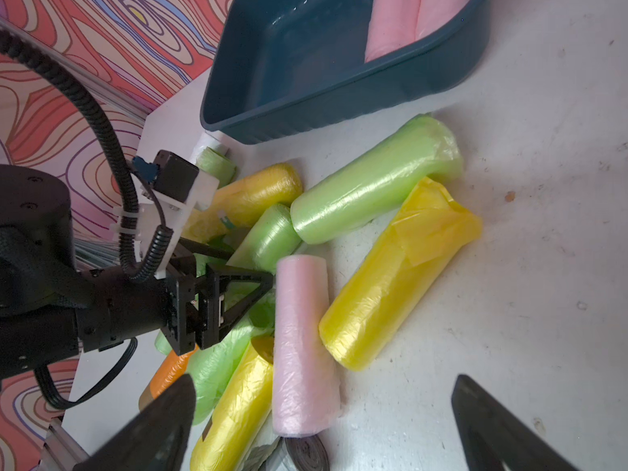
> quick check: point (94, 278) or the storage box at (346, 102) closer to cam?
point (94, 278)
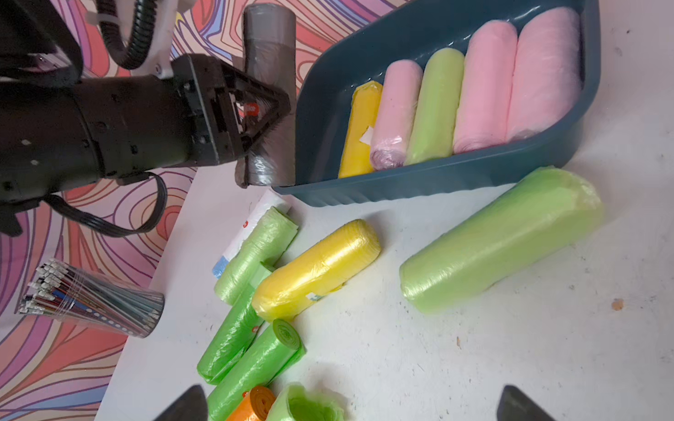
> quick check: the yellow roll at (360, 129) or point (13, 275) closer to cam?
yellow roll at (360, 129)
